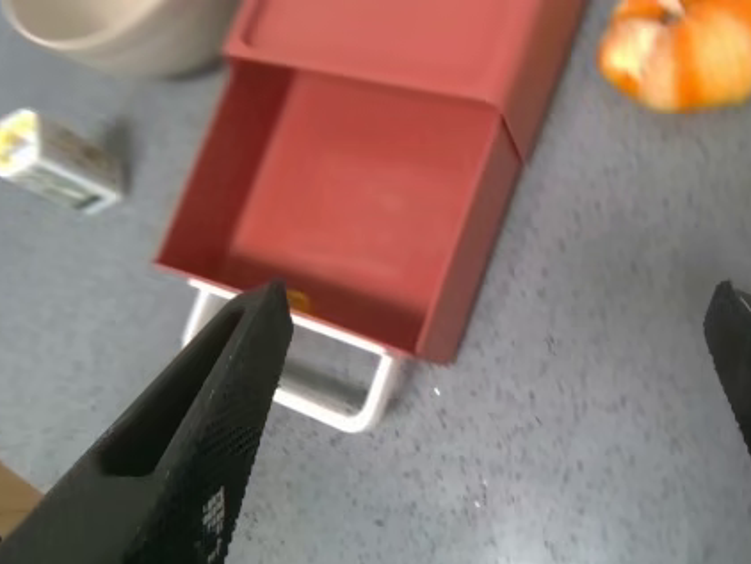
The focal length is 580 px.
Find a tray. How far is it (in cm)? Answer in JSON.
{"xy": [351, 196], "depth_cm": 40.3}
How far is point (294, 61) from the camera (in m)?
0.347
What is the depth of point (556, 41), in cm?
34.6
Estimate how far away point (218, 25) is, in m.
0.418
